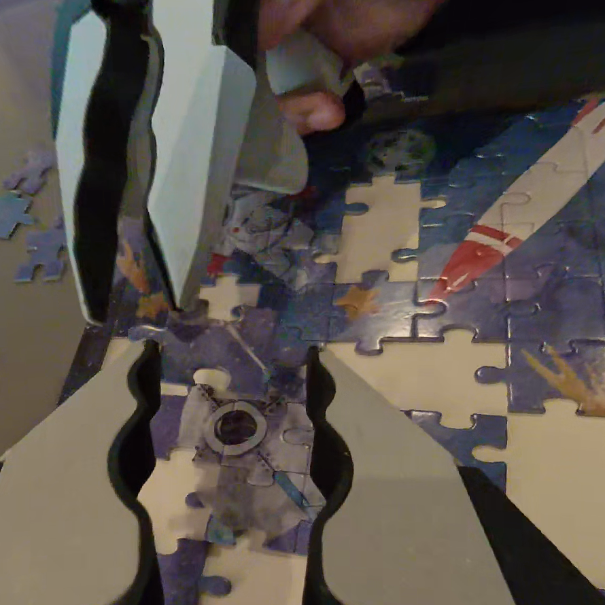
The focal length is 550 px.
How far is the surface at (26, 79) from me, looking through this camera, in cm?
37.3 cm
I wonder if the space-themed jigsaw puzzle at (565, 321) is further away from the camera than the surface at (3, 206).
no
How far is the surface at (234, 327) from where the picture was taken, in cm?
22.3 cm
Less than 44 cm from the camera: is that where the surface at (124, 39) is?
yes
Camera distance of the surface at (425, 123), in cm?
28.0 cm
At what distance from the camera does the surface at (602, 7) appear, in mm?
285 mm
